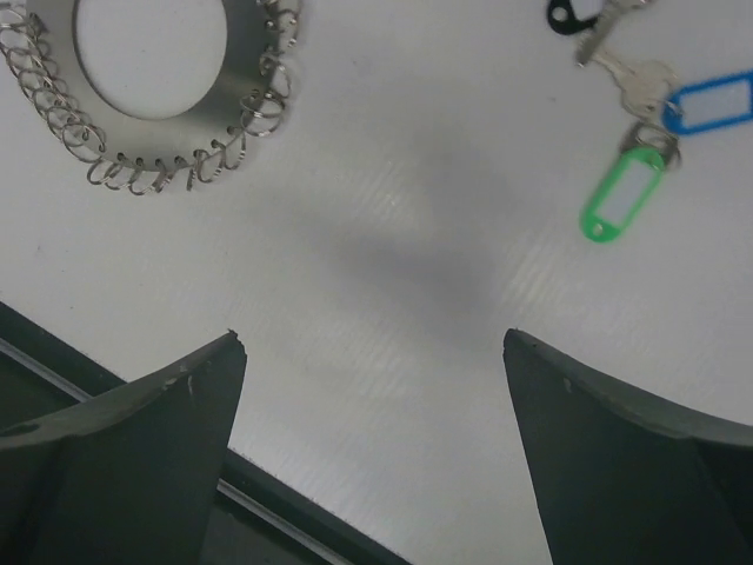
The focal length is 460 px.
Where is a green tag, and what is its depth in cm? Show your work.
Location: (631, 181)
Opposite edges: (604, 180), (640, 206)
Span in the image = √((640 − 604)² + (206 − 180)²) = 44 px
True span ≈ 2.2 cm
Depth = focal length × true span / span in the image = 460 × 2.2 / 44 = 23.0 cm
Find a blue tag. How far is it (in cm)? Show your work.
Location: (718, 102)
Opposite edges: (704, 82), (715, 129)
Span in the image = √((715 − 704)² + (129 − 82)²) = 48 px
True span ≈ 2.2 cm
Depth = focal length × true span / span in the image = 460 × 2.2 / 48 = 21.1 cm
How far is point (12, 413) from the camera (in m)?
0.290
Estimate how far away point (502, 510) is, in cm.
26.2
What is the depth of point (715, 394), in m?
0.235
